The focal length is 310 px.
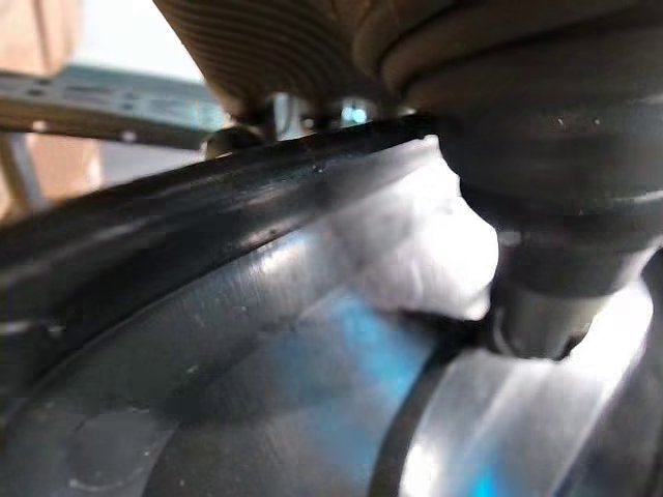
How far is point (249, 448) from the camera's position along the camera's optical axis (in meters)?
0.072

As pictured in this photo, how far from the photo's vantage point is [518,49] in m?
0.041

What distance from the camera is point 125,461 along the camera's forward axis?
2.48 inches

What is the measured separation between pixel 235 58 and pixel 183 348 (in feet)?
0.213

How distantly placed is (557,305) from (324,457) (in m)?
0.066

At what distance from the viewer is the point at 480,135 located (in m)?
0.055

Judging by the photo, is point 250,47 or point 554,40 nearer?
point 554,40

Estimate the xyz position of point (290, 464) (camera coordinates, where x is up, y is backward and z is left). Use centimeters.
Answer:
(-4.9, -7.4, 1.2)

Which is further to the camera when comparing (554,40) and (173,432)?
(173,432)

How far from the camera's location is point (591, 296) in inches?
2.57

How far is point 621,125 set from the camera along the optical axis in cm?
4.3

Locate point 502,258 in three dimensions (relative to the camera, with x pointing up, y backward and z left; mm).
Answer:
(0, -68, -35)

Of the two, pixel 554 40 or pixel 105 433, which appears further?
pixel 105 433

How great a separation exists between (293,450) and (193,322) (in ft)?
0.127

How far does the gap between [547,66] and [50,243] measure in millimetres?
75

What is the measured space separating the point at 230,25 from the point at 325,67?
2.0 centimetres

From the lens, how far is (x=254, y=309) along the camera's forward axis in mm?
73

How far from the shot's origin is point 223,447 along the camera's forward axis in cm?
7.0

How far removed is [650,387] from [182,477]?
0.166 m

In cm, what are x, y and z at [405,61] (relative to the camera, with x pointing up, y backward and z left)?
(3.2, -5.0, -1.0)

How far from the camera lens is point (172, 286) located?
6.3cm
